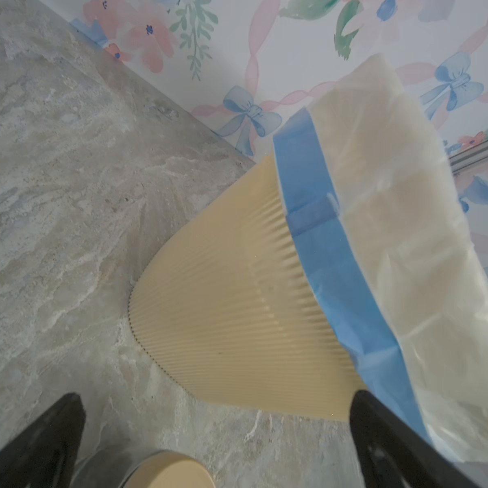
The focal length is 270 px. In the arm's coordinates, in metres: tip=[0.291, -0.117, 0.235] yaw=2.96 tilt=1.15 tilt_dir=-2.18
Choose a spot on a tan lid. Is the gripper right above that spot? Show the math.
Tan lid: pixel (169, 470)
Going straight down, the gripper lands at: (42, 409)
Error right in the image ≈ 0.060 m
Error up in the image ≈ -0.034 m
Image right, in the arm's axes = (cos(yaw), sin(yaw)) = (cos(2.96), sin(2.96)) = (-0.984, 0.181)
Image up, in the arm's axes = (-sin(yaw), cos(yaw)) = (-0.181, -0.984)
Move = error right × image right + error up × image up = 0.060 × (-0.984, 0.181) + (-0.034) × (-0.181, -0.984) = (-0.053, 0.044) m
Target = tip + move = (0.291, -0.117) + (-0.053, 0.044) = (0.238, -0.073) m
Length of the move = √((-0.053)² + 0.044²) = 0.069 m
Lined up (within 0.02 m)? 0.069 ≥ 0.02, so no
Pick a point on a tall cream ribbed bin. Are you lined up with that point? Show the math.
Tall cream ribbed bin: pixel (229, 322)
Going straight down, the gripper lands at: (42, 409)
Error right in the image ≈ 0.075 m
Error up in the image ≈ 0.055 m
Image right, in the arm's axes = (cos(yaw), sin(yaw)) = (cos(2.96), sin(2.96)) = (-0.984, 0.181)
Image up, in the arm's axes = (-sin(yaw), cos(yaw)) = (-0.181, -0.984)
Move = error right × image right + error up × image up = 0.075 × (-0.984, 0.181) + 0.055 × (-0.181, -0.984) = (-0.084, -0.041) m
Target = tip + move = (0.291, -0.117) + (-0.084, -0.041) = (0.207, -0.158) m
Length of the move = √((-0.084)² + (-0.041)²) = 0.093 m
Lined up (within 0.02 m)? 0.093 ≥ 0.02, so no
